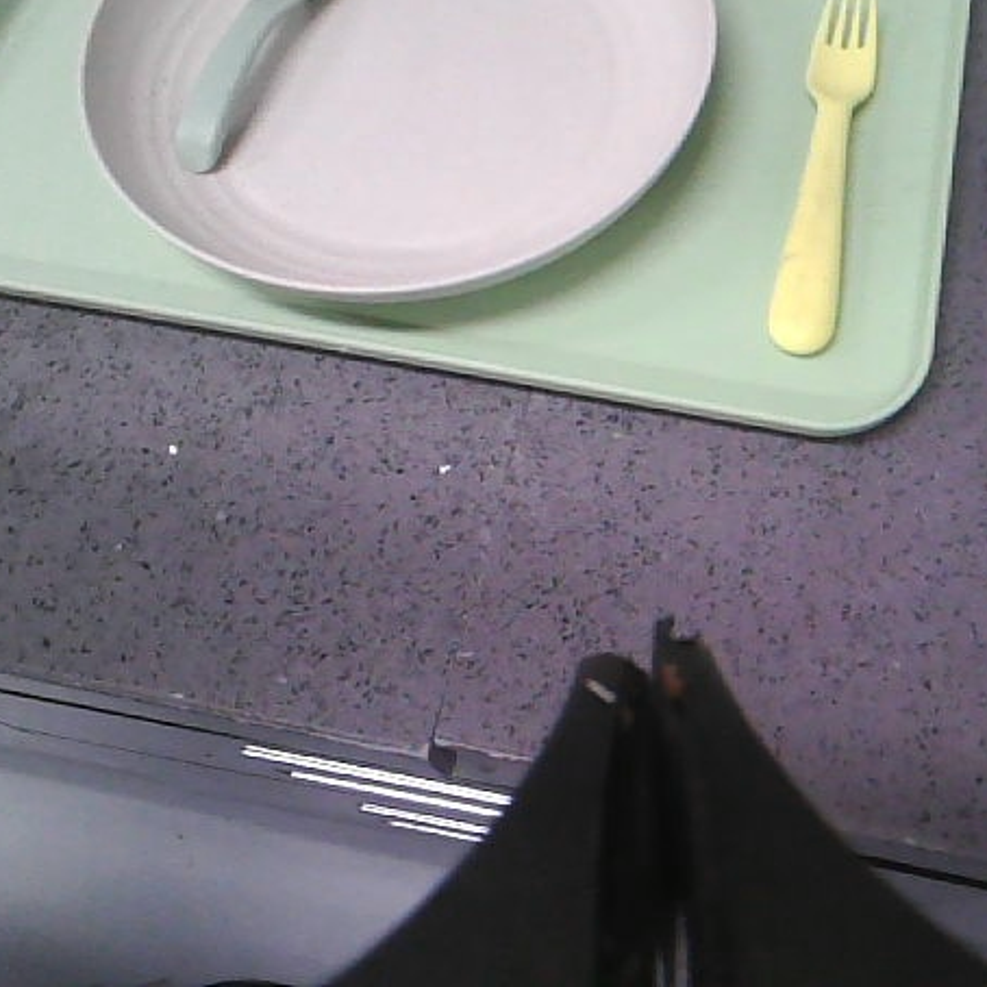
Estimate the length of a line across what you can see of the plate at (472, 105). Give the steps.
True size ≈ 20.8 cm
Edge pixels: (85, 122), (692, 122)
Size in the image = 692 − 85 = 607 px
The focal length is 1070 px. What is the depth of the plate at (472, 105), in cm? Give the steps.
Distance from the camera = focal length × true size ÷ size in the image = 1070 × 20.8 ÷ 607 = 36.7 cm
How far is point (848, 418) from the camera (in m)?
0.340
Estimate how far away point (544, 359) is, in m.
0.356
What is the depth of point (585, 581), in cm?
32.5
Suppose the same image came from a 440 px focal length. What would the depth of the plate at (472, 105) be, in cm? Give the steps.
Distance from the camera = focal length × true size ÷ size in the image = 440 × 20.8 ÷ 607 = 15.1 cm
